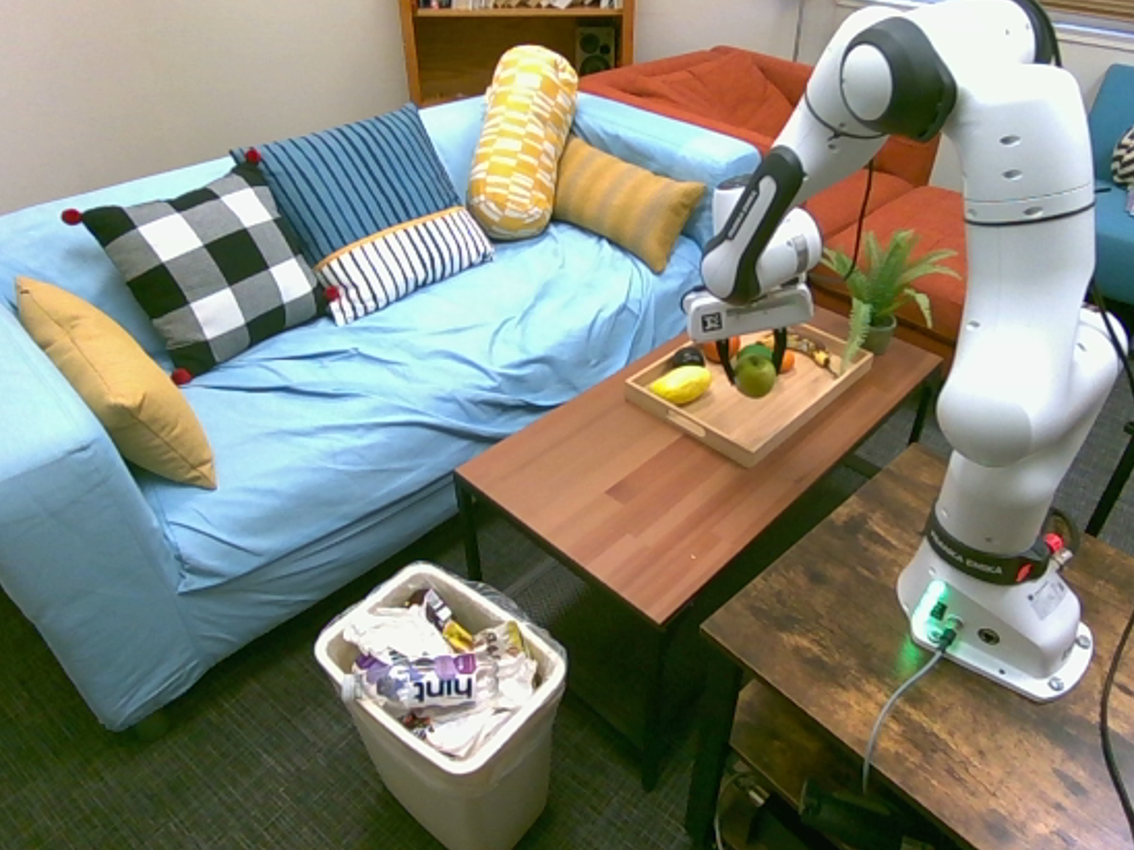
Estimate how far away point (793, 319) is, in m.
1.30
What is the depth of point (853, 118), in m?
0.90
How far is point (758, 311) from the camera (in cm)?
128.2
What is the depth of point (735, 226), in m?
1.05
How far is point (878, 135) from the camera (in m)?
0.91
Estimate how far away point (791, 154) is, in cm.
95.2
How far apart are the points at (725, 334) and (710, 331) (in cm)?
2.4
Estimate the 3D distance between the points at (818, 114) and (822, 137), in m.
0.03
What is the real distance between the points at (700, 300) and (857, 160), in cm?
38.1
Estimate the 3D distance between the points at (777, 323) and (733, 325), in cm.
7.0
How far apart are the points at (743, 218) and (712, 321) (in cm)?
27.7
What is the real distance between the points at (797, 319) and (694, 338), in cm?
16.5
